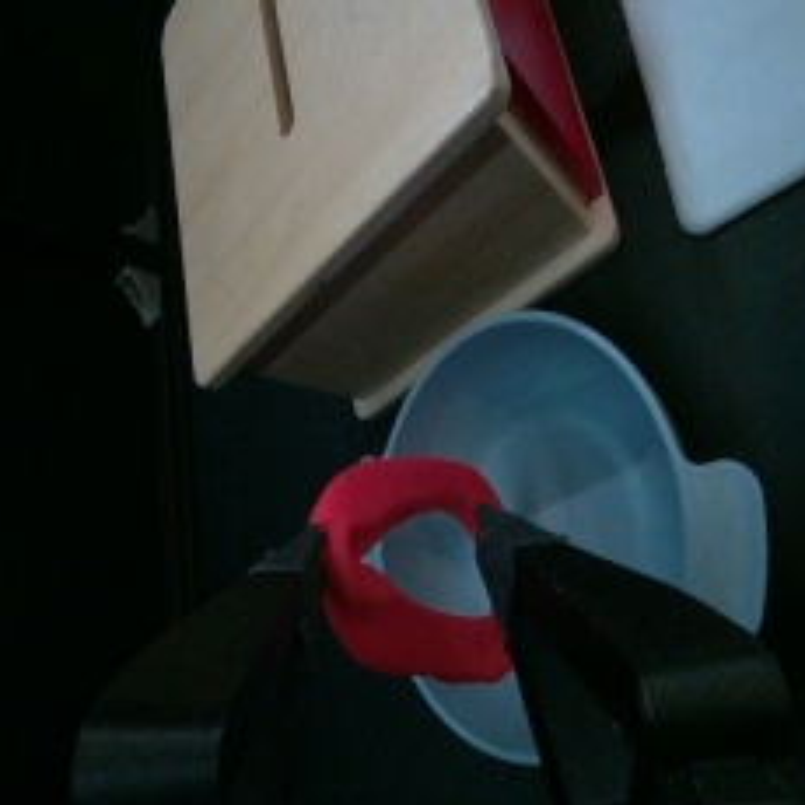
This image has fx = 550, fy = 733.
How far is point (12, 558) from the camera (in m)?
0.349
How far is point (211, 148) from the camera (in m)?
0.240
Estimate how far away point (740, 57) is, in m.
0.202
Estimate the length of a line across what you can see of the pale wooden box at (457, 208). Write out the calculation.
Actual size: about 19.0 cm
Opposite edges: (180, 208), (610, 208)
Size in pixels = 610 - 180 = 430 px
